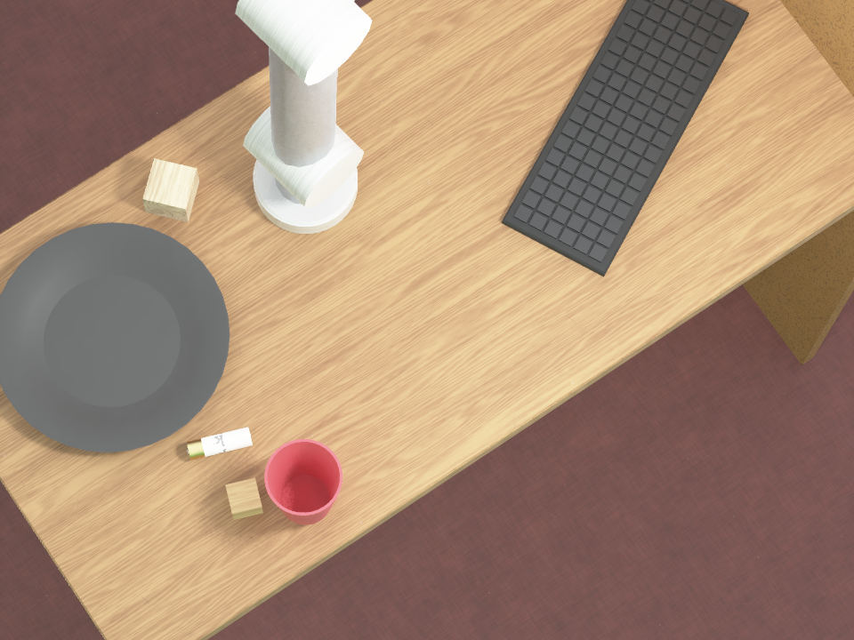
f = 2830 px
hey which is further back, pixel (753, 499) or the battery at (219, 444)
A: the battery at (219, 444)
B: pixel (753, 499)
Answer: B
Estimate the camera's range to the keyboard at (623, 126).
A: 19 ft
B: 10 ft
Answer: B
At what distance from the camera does the cup at (303, 480) appear?
A: 16 ft
B: 10 ft
C: 26 ft
D: 6 ft
Answer: B
Quick one: depth of the plate at (111, 337)?
A: 22 ft
B: 10 ft
Answer: B
How far back from the lens is pixel (237, 493)?
A: 21 ft
B: 14 ft
C: 10 ft
D: 30 ft
Answer: C
